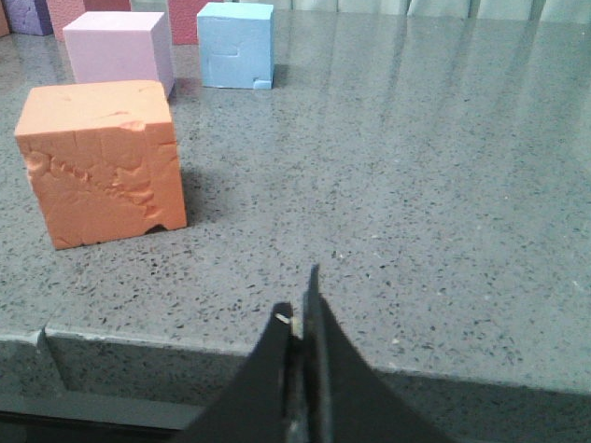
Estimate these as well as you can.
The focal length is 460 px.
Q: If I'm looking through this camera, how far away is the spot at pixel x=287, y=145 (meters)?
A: 0.318 metres
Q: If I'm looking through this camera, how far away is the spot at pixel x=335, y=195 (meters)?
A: 0.267 metres
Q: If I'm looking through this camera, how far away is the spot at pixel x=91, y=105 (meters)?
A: 0.215 metres
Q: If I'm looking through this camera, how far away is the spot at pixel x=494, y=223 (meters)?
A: 0.248 metres
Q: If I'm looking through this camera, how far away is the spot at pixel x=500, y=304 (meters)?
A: 0.200 metres
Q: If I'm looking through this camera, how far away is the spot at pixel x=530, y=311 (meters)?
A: 0.197 metres
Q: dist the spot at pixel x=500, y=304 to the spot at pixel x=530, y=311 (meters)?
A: 0.012 metres
